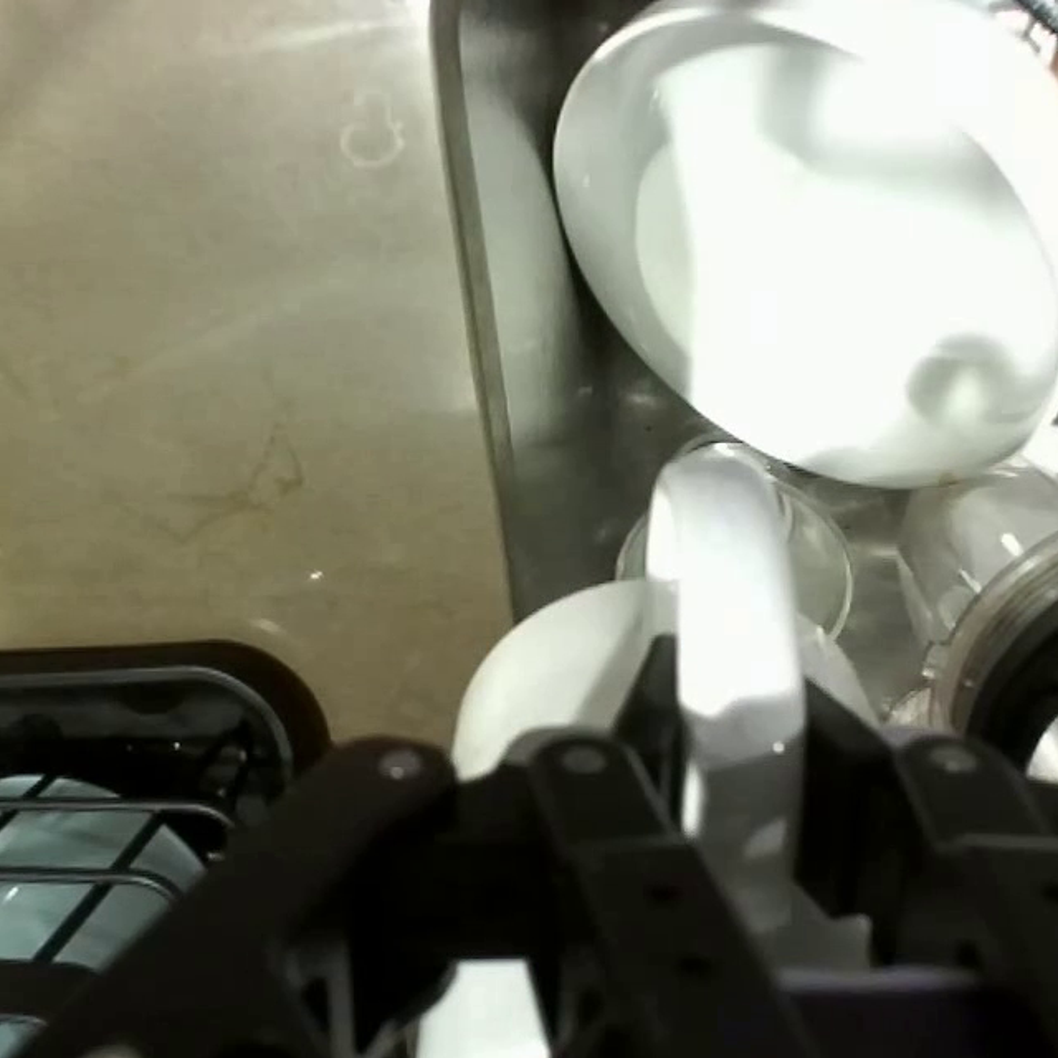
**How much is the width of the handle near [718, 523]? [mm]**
15 millimeters.

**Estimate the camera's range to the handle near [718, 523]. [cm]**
15.6 centimeters.

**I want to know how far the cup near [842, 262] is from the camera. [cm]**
35.1 centimeters.

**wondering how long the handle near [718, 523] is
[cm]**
6.4 centimeters.

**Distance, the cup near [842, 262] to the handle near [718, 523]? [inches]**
8.9 inches.

